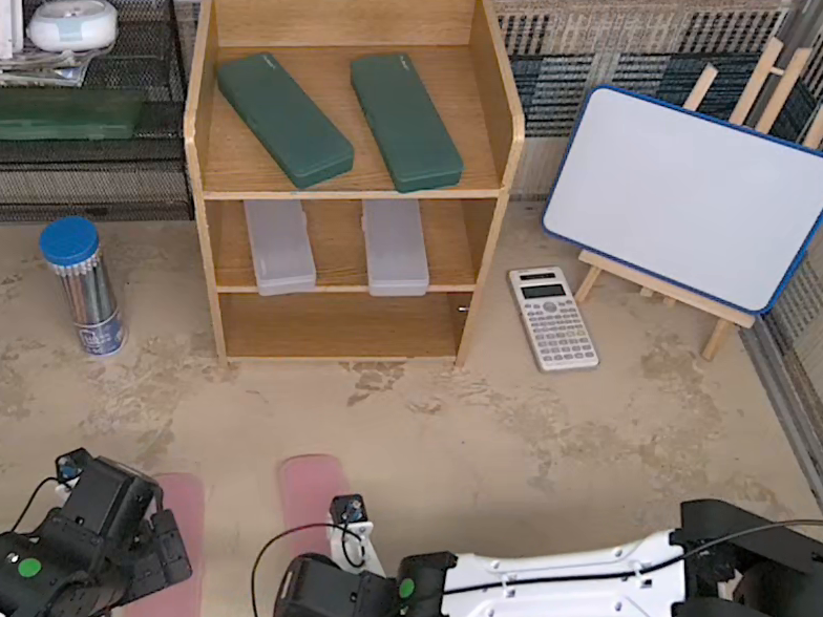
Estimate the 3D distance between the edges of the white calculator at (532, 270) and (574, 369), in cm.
16.7
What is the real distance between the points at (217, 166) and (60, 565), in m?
0.425
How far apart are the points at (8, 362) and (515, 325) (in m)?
0.688
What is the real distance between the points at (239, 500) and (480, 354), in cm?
36.7
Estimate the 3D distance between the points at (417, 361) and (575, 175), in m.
0.317
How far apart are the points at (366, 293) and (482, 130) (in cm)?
21.9
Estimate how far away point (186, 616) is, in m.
0.848
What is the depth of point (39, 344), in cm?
108.0
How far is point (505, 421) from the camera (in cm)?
100.5
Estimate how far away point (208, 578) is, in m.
0.875
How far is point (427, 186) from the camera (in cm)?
80.7
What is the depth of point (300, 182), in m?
0.805
